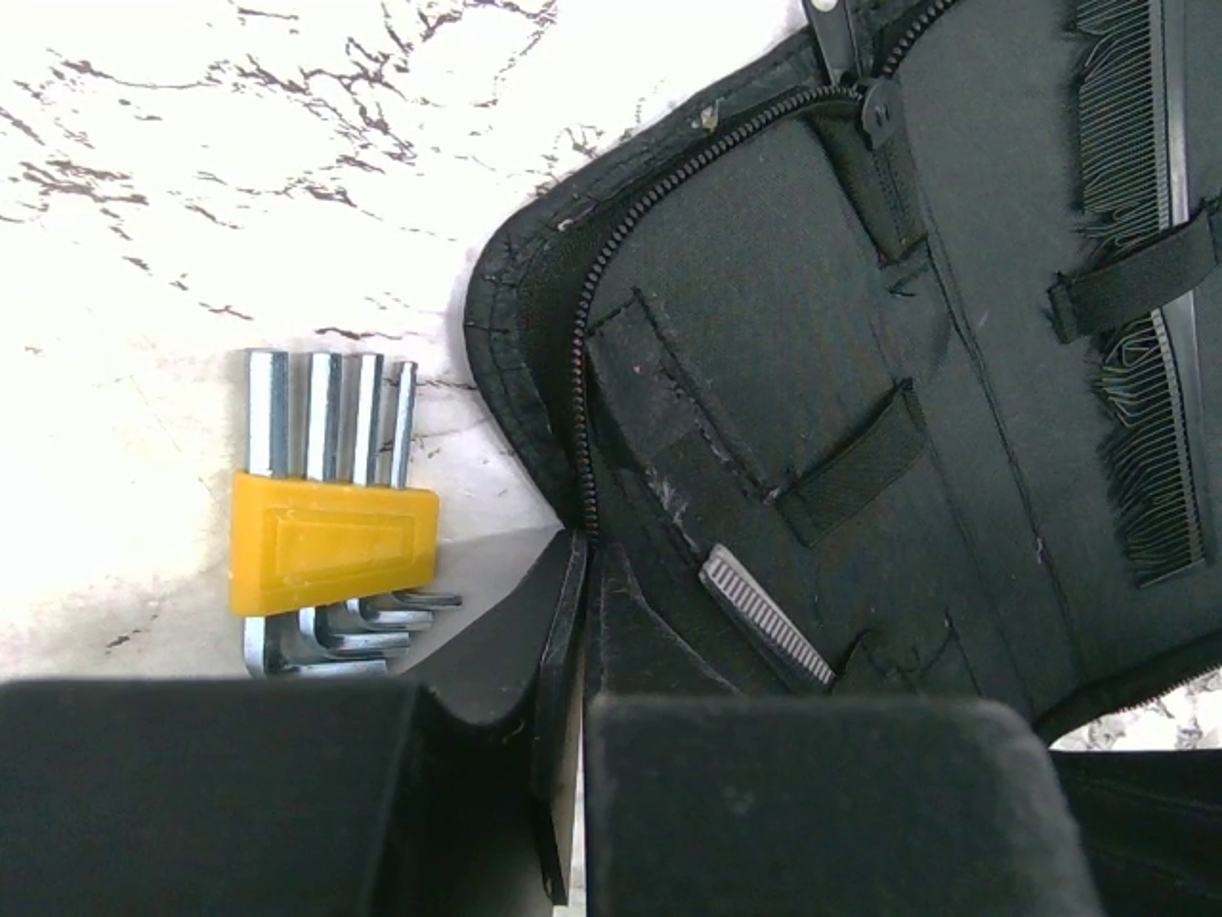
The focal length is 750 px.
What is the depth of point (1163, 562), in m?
0.213
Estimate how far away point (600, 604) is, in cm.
10.5
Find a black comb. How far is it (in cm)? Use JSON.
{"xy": [1131, 90], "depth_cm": 16.1}
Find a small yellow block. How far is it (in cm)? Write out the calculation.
Position in the image: (312, 543)
Edges: (232, 544), (434, 557)
Span in the image = √((434 − 232)² + (557 − 544)²) = 202 px
True span ≈ 3.3 cm
Depth = focal length × true span / span in the image = 750 × 3.3 / 202 = 12.3 cm
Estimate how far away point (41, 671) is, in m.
0.116
